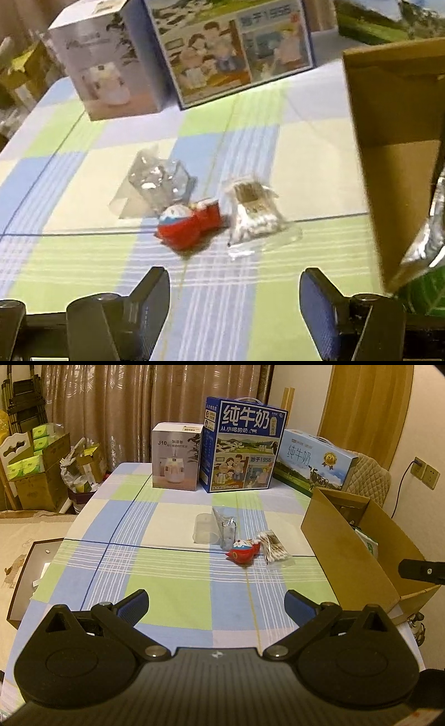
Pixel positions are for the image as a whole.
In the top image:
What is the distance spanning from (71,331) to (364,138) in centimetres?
47.2

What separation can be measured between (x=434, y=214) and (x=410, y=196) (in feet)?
0.27

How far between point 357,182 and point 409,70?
13.5 centimetres

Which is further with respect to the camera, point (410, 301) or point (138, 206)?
point (138, 206)

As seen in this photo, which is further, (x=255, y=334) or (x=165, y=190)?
(x=165, y=190)

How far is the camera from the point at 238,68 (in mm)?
662

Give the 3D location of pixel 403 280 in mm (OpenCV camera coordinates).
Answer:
(145, 81, 334)

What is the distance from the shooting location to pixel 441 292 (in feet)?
1.01

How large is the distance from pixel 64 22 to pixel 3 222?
1.033 ft

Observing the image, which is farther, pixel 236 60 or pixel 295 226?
pixel 236 60

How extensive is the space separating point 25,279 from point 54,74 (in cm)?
100.5

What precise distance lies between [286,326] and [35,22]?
1805mm

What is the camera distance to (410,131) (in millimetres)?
487

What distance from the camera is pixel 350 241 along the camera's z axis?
423 mm

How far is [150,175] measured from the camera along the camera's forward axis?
1.587 feet

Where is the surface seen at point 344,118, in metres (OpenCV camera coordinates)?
(0.160, -0.081, 0.571)

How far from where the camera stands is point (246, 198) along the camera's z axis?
464mm

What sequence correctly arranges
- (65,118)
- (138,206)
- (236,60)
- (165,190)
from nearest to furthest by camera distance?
(165,190) < (138,206) < (236,60) < (65,118)

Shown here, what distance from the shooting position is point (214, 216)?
18.57 inches

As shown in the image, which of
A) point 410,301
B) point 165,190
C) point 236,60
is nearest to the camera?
point 410,301

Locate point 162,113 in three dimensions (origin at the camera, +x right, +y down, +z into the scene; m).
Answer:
(-0.094, -0.106, 0.700)

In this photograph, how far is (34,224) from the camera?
1.887ft

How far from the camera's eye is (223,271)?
437 mm
